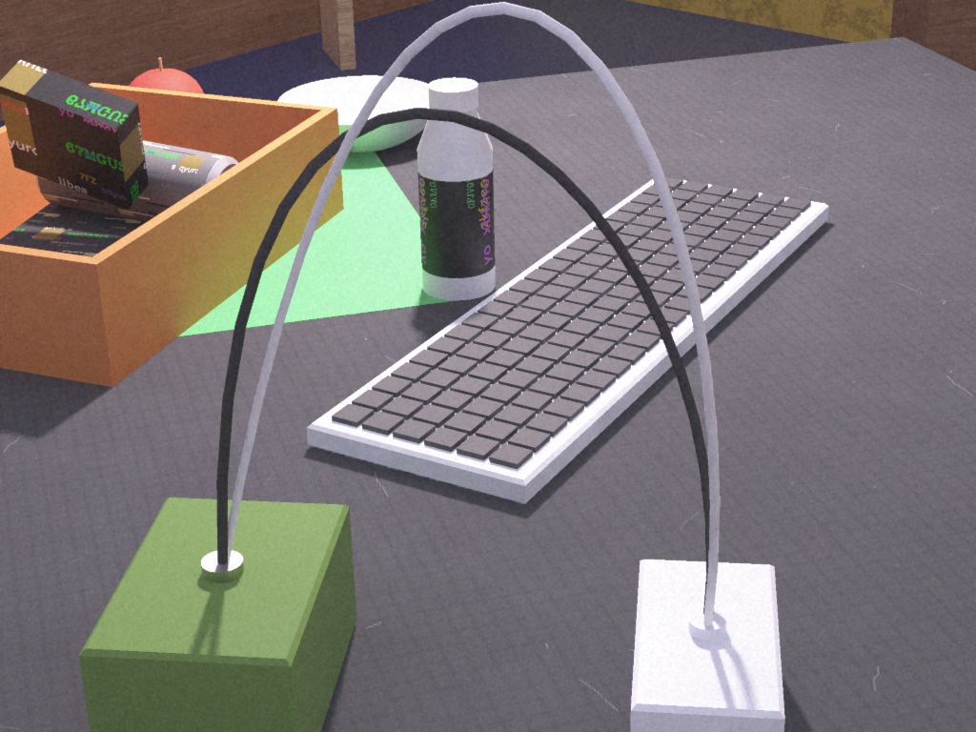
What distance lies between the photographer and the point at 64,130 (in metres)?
1.04

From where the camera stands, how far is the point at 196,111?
120.9 centimetres

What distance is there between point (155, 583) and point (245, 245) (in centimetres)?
44.7

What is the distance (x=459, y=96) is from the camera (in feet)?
3.31

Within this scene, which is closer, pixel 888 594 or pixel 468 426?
pixel 888 594

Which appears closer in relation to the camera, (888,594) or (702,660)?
(702,660)

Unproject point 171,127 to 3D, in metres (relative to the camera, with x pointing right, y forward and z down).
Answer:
(-0.229, 1.223, -0.173)

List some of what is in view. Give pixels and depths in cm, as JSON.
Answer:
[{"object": "keyboard", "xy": [564, 343], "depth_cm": 95.8}, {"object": "box", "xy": [74, 134], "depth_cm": 104.3}]

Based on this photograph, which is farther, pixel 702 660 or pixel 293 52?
pixel 293 52

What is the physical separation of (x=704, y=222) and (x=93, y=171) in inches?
15.64

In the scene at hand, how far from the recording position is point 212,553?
0.67 metres

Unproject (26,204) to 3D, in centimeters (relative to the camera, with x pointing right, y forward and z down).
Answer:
(-32.1, 117.5, -11.2)

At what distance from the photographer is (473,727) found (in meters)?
0.68

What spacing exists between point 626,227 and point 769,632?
505mm

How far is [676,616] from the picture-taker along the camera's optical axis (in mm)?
664

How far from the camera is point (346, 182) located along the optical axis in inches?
49.53

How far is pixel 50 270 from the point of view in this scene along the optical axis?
0.94 meters

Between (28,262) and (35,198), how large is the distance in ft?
0.84
